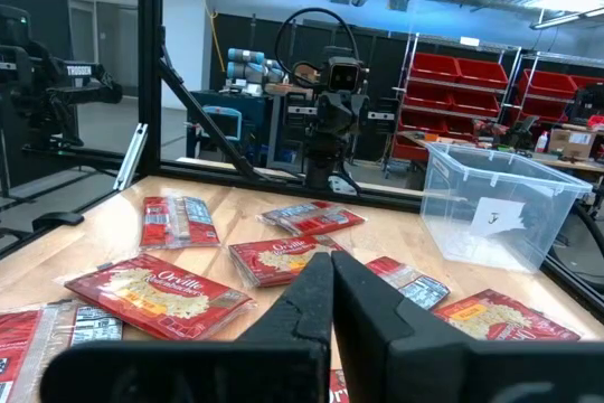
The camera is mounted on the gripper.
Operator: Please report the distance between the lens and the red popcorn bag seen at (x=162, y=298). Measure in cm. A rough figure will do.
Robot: 36
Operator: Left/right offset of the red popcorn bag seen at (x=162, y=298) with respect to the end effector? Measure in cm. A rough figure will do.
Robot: 14 left
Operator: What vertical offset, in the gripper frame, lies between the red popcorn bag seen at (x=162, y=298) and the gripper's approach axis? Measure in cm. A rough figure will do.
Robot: 16 down
